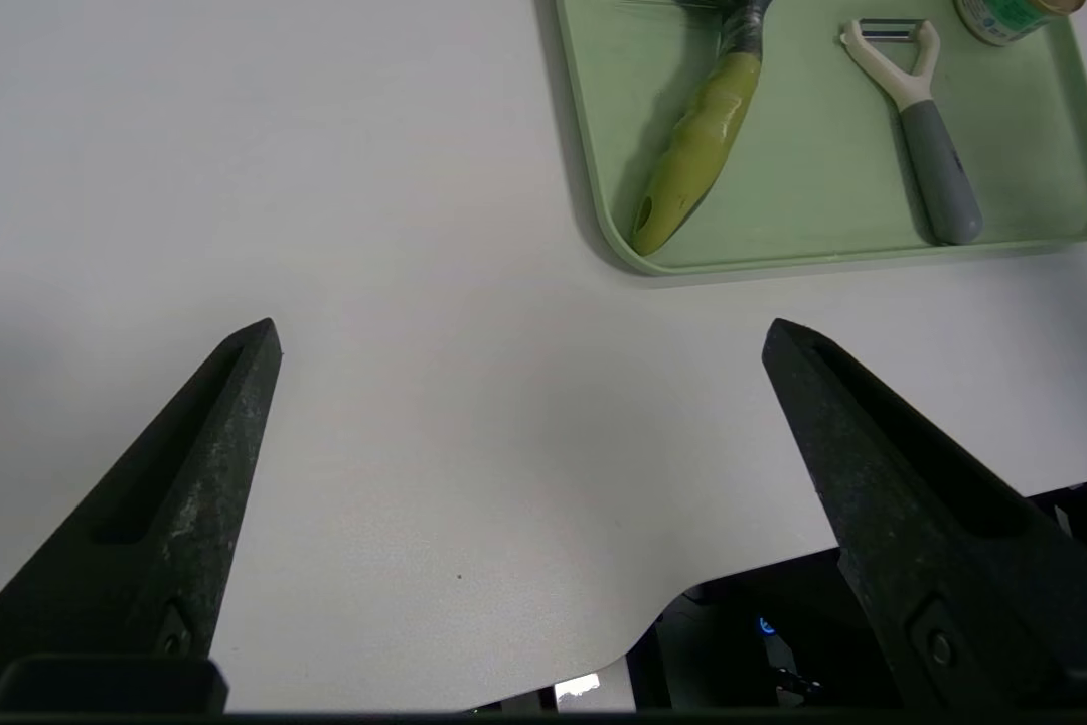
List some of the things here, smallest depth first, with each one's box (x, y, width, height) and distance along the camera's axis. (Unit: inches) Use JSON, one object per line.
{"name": "green handled utensil", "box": [631, 0, 141, 256], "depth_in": 11.9}
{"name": "gray handled peeler", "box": [841, 19, 142, 225], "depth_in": 14.1}

